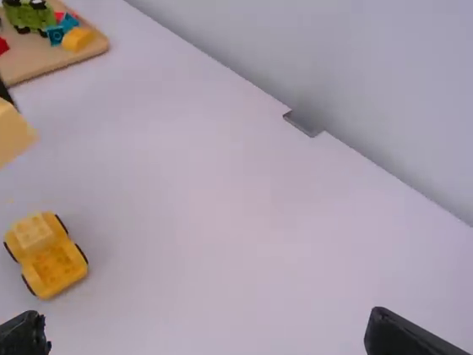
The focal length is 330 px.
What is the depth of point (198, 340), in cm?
32.1
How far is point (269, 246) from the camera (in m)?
0.387
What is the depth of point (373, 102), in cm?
45.6
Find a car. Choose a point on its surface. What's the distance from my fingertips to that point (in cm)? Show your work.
Where the fingertips would meet: pixel (206, 328), depth ≈ 9.5 cm
Car: pixel (47, 255), depth ≈ 34.2 cm
Forward = object depth - fingertip depth = 34.2 - 9.5 = 24.7 cm
Right of the fingertips ≈ -16.3 cm
Down from the fingertips ≈ 1.6 cm
Total distance = √(forward² + right² + down²) = √(24.7² + (-16.3)² + 1.6²) = 29.6 cm
